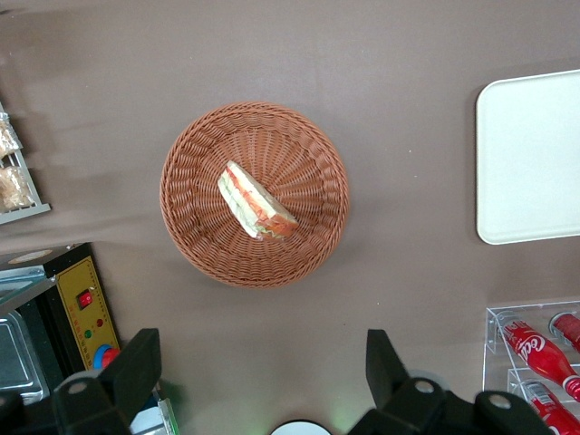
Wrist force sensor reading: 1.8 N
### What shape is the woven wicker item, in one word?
Round

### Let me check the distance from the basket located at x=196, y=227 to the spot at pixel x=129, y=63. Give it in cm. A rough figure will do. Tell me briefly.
~28 cm

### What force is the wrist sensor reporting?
1.8 N

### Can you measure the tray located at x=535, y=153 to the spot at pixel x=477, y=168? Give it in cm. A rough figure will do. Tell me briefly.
The distance is about 9 cm.

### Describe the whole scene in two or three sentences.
A sandwich sits in a round woven basket in the middle of a grey-brown surface, with a plain white tray to the upper right. Red bottles lie in a clear holder at the lower right, and a black appliance with a yellow panel stands at the lower left below a rack of packaged items. Two black gripper fingers reach in from the bottom edge.

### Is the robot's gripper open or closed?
The gripper is open.

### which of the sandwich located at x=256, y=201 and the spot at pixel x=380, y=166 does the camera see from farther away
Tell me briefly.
I think the spot at pixel x=380, y=166.

